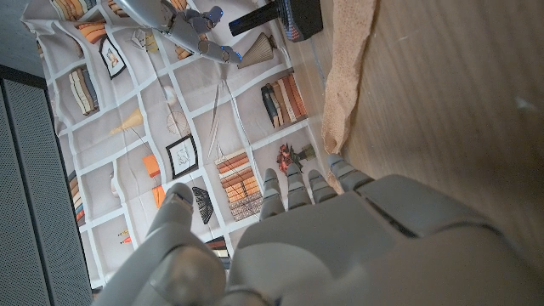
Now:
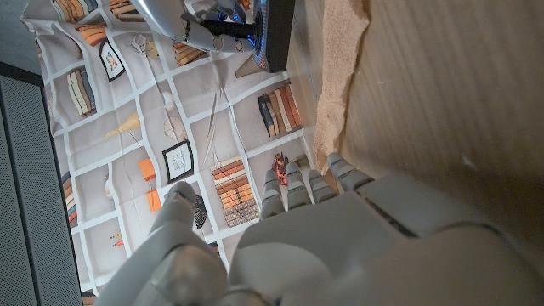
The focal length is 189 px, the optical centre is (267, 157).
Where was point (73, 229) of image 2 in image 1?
[81, 227]
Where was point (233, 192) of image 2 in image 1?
[238, 185]
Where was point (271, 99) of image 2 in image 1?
[274, 89]
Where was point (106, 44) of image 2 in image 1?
[106, 41]
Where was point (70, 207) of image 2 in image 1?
[77, 206]
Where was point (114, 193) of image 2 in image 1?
[119, 190]
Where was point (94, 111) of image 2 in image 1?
[97, 109]
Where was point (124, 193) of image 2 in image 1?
[130, 190]
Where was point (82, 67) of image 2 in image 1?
[84, 65]
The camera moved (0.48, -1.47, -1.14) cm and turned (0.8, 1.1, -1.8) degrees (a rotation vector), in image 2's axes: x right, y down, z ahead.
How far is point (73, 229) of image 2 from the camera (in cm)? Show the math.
Same point in image 1: (81, 227)
Lens distortion: small, but non-square pixels can throw off triangulation
Depth by eye ~ 64.7 cm
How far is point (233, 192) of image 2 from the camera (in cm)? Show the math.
Same point in image 1: (238, 185)
Lens distortion: small
Corrected for the turn = (238, 185) rotated by (-0.8, -1.1, 1.8) degrees = (233, 187)
Parallax in y = 187 - 192 = -5 px, too small to triangulate
Depth by eye ~ 59.0 cm
